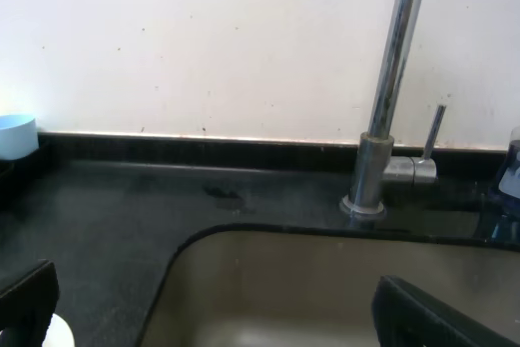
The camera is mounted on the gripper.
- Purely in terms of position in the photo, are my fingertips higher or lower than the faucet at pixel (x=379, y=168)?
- The fingertips are lower in the photo.
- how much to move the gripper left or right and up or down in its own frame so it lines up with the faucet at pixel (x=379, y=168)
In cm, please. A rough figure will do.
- The gripper should go 19cm to the right and 10cm down.
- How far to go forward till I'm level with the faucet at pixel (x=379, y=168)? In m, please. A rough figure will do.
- Looks like 0.27m.
